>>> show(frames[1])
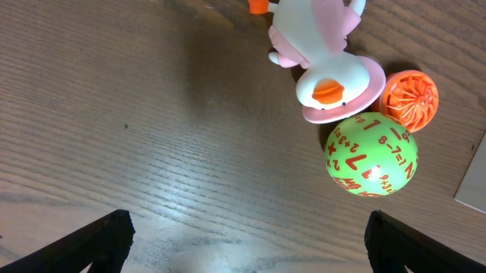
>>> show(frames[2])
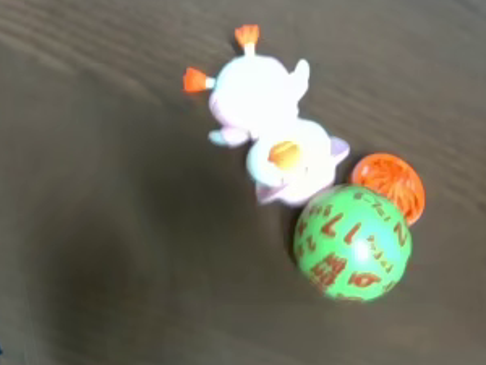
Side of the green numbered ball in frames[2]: right.
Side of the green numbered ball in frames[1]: right.
